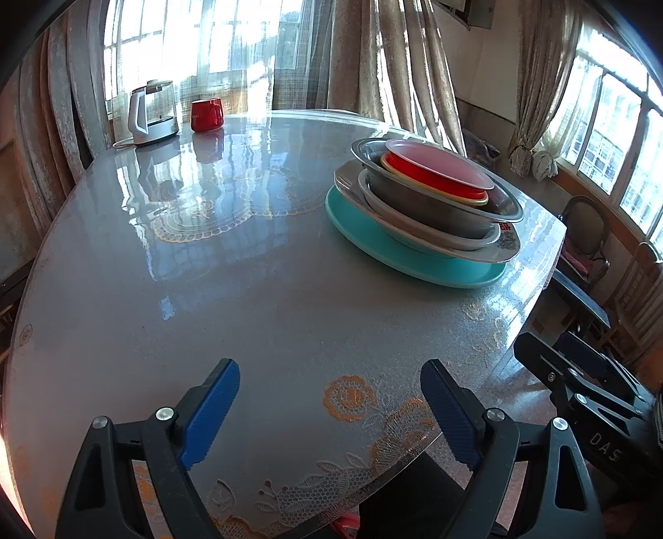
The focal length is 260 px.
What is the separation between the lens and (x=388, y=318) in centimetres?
16.3

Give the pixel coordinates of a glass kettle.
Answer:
(151, 112)

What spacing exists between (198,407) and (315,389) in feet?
0.22

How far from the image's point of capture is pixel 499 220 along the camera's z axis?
15.6 centimetres

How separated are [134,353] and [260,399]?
0.279 ft

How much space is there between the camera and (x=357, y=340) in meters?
0.15

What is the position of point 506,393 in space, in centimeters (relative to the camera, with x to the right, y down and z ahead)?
(78.5, 45.9, 86.3)

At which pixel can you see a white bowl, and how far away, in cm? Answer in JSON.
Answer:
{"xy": [419, 226], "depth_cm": 17.9}

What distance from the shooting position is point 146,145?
0.43 meters

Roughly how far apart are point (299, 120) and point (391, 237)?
0.62 metres

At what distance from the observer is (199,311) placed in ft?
0.48

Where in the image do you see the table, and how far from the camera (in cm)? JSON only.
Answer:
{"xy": [232, 290], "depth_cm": 16.2}

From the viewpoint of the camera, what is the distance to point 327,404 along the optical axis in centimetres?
12.0

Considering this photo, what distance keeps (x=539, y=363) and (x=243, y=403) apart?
0.16 m

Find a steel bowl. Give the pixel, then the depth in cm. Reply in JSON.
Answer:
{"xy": [427, 199], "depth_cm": 17.3}

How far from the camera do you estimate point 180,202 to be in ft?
0.78

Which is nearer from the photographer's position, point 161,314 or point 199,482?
point 199,482

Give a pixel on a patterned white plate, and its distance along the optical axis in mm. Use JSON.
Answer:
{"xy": [508, 245], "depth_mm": 185}

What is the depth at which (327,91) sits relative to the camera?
93.7cm

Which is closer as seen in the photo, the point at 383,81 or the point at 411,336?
the point at 411,336

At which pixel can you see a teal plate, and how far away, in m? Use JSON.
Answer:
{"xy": [373, 245], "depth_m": 0.196}

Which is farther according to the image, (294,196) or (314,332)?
(294,196)

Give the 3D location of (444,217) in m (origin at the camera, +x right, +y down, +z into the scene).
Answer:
(0.088, -0.056, 0.177)
